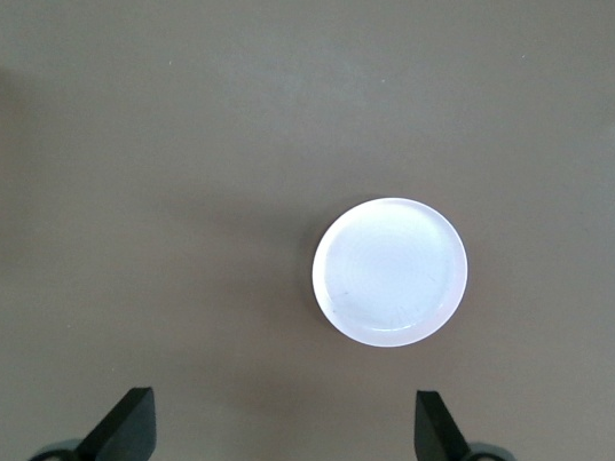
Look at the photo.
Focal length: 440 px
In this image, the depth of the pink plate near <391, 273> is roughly 54 cm.
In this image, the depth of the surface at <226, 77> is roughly 51 cm.
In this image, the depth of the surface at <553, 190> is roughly 52 cm.
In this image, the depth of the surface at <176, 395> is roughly 58 cm.
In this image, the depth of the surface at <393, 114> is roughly 51 cm.
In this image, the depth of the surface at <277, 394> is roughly 58 cm.
